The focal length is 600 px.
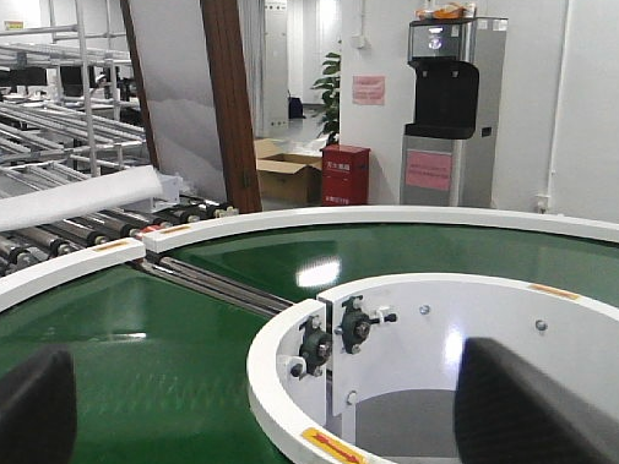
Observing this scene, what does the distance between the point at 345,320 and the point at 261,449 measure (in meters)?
0.388

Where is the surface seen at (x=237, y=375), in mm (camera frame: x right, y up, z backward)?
(-103, -204, -853)

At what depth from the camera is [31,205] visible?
1658mm

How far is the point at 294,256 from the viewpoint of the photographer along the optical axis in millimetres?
1374

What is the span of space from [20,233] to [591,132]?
297.0 centimetres

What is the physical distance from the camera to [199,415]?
29.81 inches

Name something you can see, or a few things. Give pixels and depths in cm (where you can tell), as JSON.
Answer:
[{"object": "water dispenser", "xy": [449, 109]}, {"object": "conveyor", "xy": [137, 367], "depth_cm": 86.8}]

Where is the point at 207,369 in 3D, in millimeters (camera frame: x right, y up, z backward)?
(-148, -200, -868)

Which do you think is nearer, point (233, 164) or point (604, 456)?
point (604, 456)

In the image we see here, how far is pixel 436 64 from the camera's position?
3457 mm

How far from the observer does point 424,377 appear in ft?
3.751

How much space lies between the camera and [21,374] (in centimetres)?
9.5

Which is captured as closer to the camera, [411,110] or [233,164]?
[233,164]

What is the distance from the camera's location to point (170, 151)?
7.015ft

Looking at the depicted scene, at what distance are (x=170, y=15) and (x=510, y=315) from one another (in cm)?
139.6

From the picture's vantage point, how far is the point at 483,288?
1115mm

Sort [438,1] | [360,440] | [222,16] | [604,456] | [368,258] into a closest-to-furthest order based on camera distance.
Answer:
[604,456]
[360,440]
[368,258]
[222,16]
[438,1]

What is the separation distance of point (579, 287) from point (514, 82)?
8.682 feet
